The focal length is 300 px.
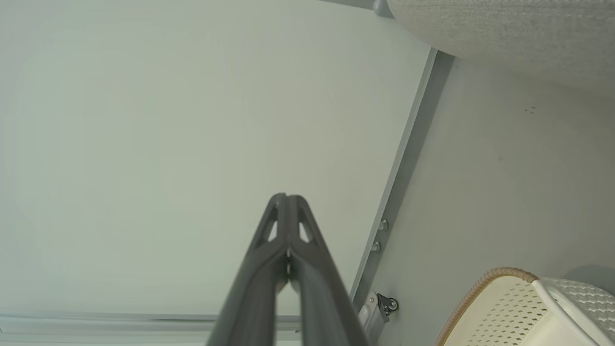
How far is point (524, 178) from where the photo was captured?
53.8cm

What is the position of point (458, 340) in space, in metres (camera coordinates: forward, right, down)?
(0.476, 0.233, 0.259)

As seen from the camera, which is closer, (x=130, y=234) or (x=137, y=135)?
(x=137, y=135)

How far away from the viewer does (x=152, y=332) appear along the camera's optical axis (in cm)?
77.3

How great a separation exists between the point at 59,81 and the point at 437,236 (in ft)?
3.014

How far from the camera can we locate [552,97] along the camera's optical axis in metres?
0.501

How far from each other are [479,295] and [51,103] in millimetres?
876

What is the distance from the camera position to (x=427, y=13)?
296 millimetres

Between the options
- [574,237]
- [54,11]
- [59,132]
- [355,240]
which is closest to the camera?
[574,237]

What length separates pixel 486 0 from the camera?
0.230 meters

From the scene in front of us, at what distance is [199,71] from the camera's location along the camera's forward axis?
2.061 ft

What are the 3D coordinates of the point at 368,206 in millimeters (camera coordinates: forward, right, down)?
(862, 169, 93)

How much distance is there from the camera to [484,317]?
0.450m

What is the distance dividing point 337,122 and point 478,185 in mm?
322

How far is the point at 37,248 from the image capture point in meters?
0.755

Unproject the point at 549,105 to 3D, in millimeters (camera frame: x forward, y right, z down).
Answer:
(507, 385, -108)

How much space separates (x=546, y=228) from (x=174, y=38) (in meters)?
0.742

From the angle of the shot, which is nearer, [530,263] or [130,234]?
[530,263]

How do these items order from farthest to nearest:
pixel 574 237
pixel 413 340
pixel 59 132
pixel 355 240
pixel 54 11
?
pixel 355 240, pixel 413 340, pixel 59 132, pixel 54 11, pixel 574 237

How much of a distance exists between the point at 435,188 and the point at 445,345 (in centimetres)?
38.0

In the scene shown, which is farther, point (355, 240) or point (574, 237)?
point (355, 240)

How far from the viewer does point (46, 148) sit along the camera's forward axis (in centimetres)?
63.7

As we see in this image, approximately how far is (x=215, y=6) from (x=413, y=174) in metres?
0.630
